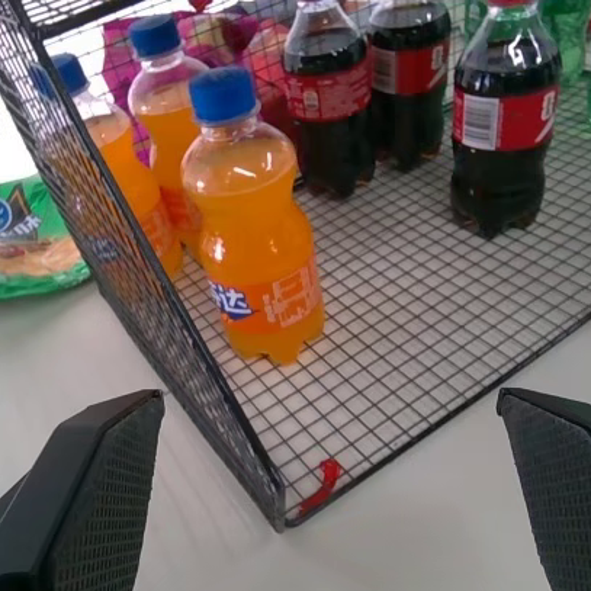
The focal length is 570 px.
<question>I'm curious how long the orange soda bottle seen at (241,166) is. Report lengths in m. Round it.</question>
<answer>0.16 m</answer>
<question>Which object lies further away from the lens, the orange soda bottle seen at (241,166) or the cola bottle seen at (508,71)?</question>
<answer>the cola bottle</answer>
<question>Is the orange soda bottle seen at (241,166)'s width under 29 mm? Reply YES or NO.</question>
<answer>NO</answer>
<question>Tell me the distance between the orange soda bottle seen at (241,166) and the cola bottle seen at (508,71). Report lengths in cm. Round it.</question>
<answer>17 cm</answer>
